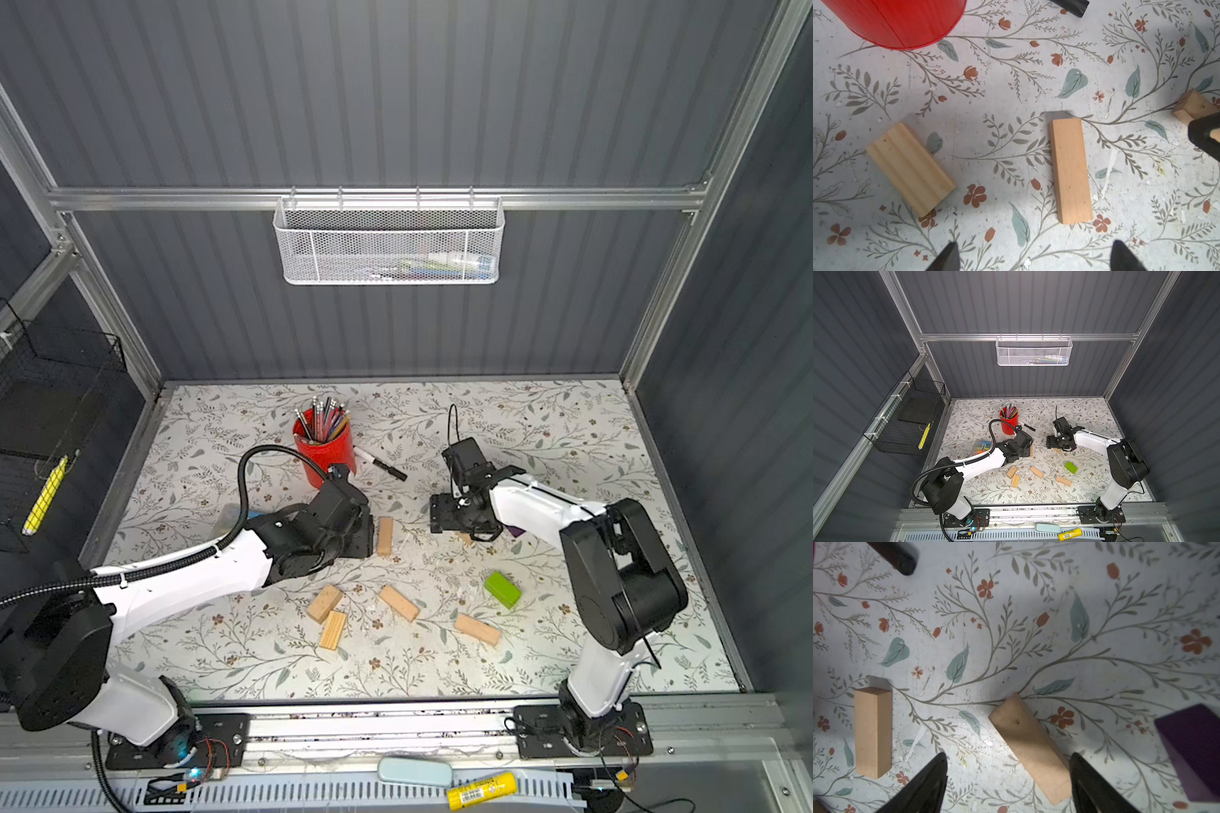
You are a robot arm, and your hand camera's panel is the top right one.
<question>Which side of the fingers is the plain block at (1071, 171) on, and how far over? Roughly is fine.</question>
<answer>3 cm to the right</answer>
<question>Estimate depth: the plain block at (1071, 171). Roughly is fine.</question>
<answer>18 cm</answer>
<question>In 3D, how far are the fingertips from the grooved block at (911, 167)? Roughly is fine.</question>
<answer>11 cm</answer>
